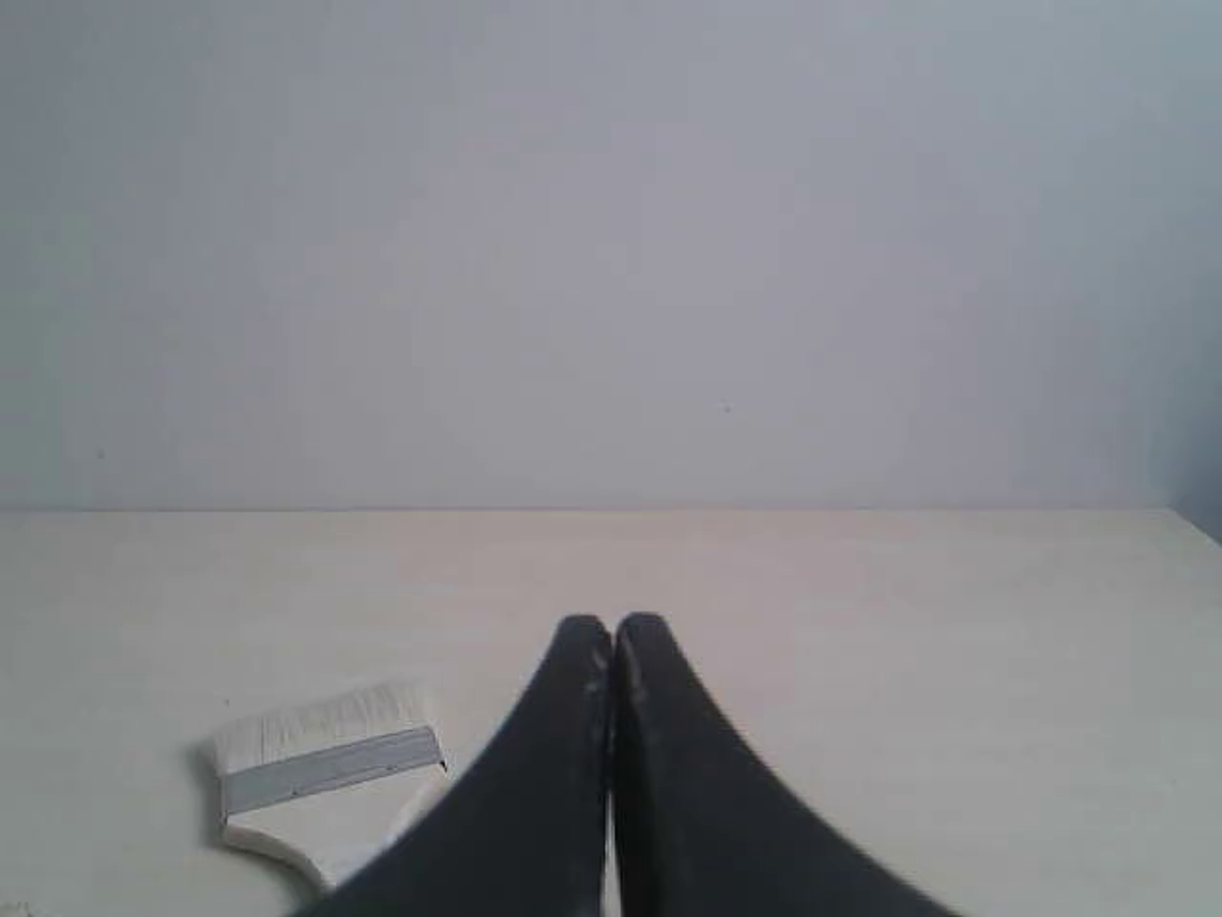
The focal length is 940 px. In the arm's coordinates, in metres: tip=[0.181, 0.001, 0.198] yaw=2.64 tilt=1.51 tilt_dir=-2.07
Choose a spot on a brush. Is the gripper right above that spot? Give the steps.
Brush: pixel (329, 778)
Where the gripper would land: below the picture
Offset right in the picture ≈ -0.127 m
Offset up in the picture ≈ 0.234 m
Picture right, in the arm's axes = (cos(yaw), sin(yaw)) = (cos(2.64), sin(2.64)) = (-0.877, 0.481)
Picture up, in the arm's axes = (-sin(yaw), cos(yaw)) = (-0.481, -0.877)
Move = offset right * picture right + offset up * picture up = -0.127 * (-0.877, 0.481) + 0.234 * (-0.481, -0.877) = (-0.001, -0.266) m
Target = tip + move = (0.181, 0.001) + (-0.001, -0.266) = (0.180, -0.265) m
Distance to move = sqrt((-0.001)^2 + (-0.266)^2) = 0.266 m
Lined up (within 0.02 m)? 0.266 >= 0.02, so no
